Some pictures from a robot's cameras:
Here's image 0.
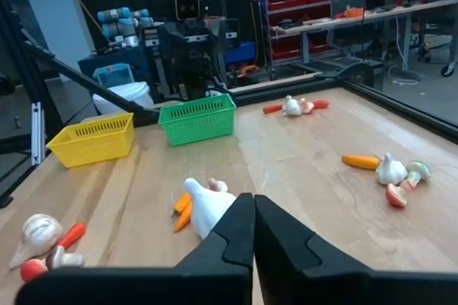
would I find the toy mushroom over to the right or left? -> Right.
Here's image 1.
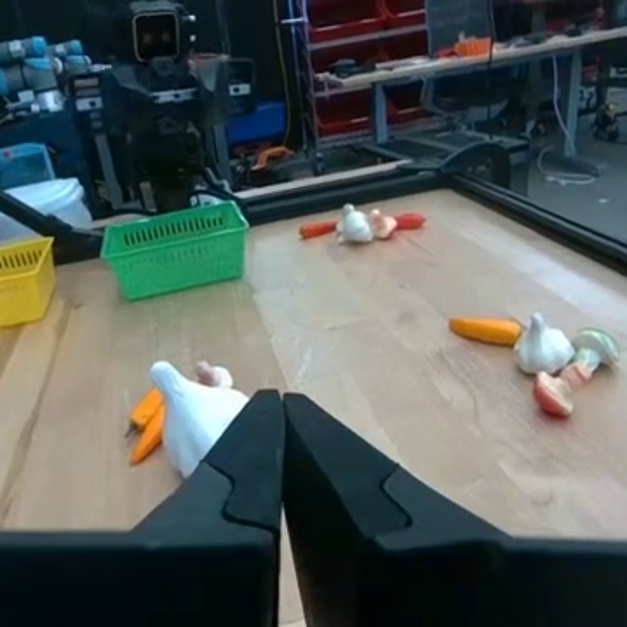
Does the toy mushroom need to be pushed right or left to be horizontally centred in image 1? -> Left.
